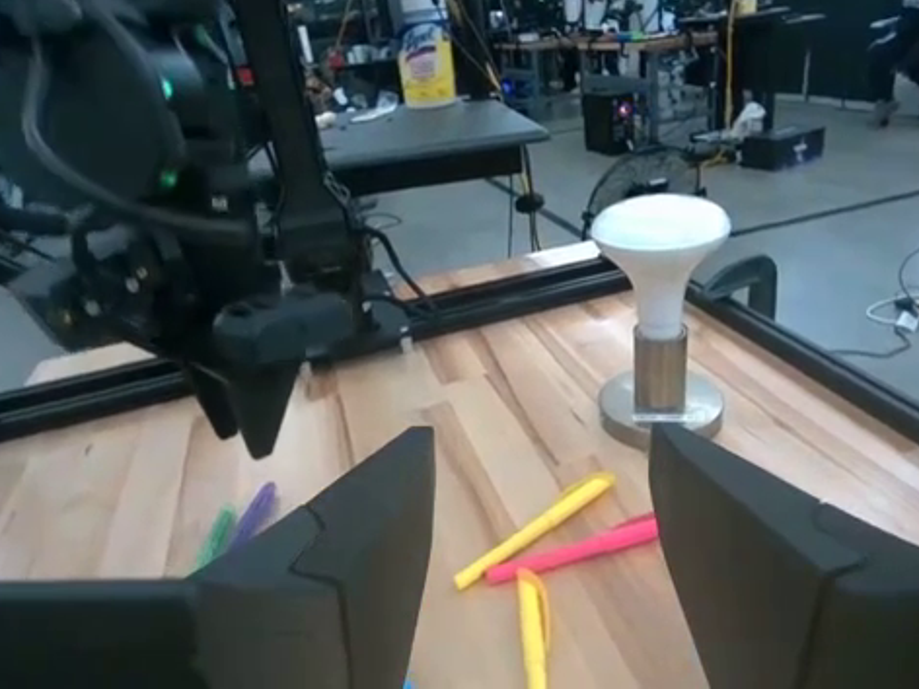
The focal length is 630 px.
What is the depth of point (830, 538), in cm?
6.7
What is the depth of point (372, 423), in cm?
55.2
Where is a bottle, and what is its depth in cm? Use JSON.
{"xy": [425, 53], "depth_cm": 124.0}
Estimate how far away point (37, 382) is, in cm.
67.4
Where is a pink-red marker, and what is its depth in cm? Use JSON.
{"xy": [629, 534], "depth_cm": 39.5}
